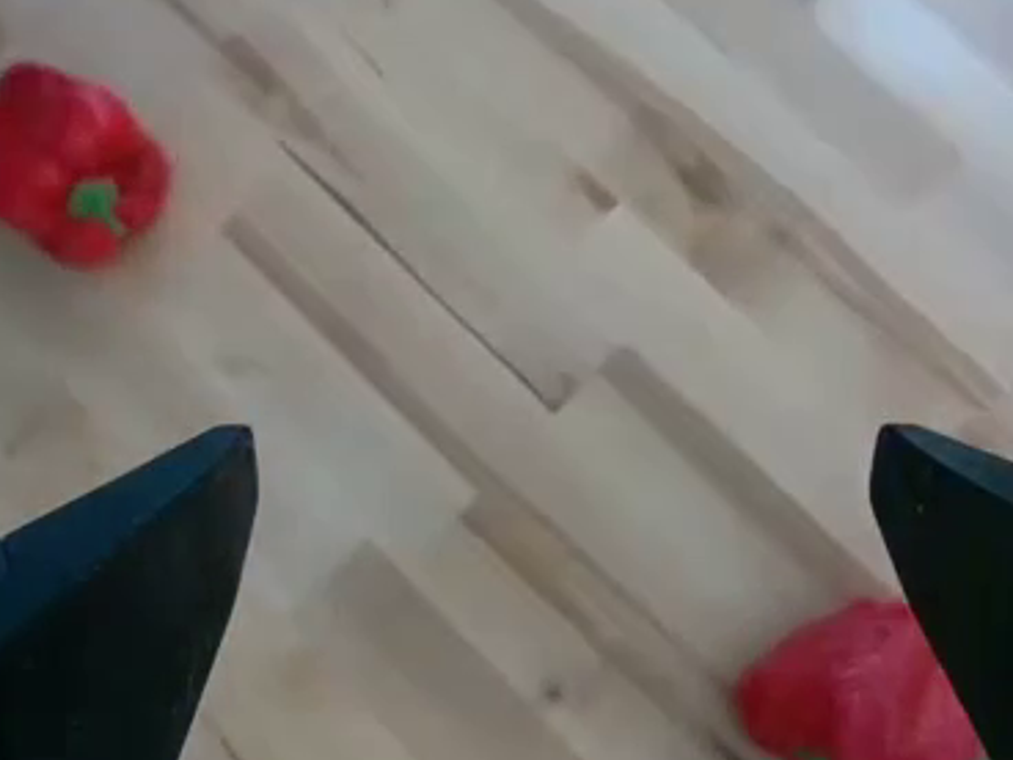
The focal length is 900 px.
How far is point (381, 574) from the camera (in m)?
0.351
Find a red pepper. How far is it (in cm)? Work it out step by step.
Position in the image: (70, 166)
Edges: (4, 220), (120, 103)
Size in the image = √((120 − 4)² + (220 − 103)²) = 165 px
Actual size ≈ 5.9 cm
Depth = focal length × actual size / size in the image = 900 × 5.9 / 165 = 32.2 cm
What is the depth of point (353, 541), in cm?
35.4
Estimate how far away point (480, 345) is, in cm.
37.4
